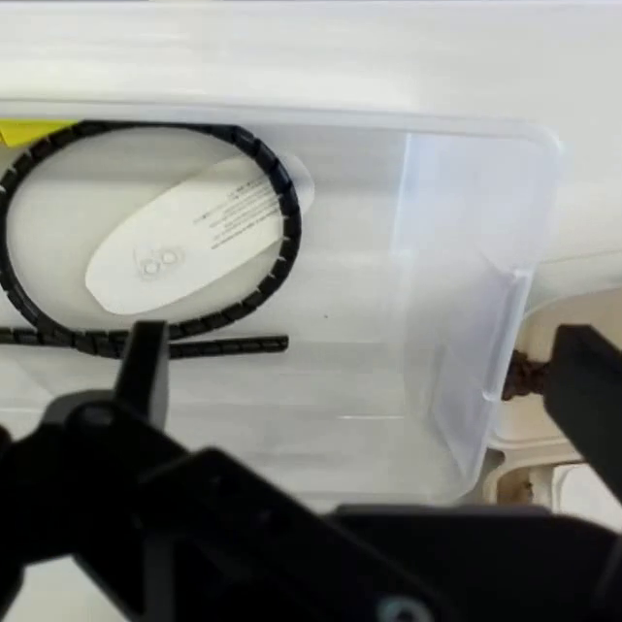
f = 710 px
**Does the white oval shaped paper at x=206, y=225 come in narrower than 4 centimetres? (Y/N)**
N

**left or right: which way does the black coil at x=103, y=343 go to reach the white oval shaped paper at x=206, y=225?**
right

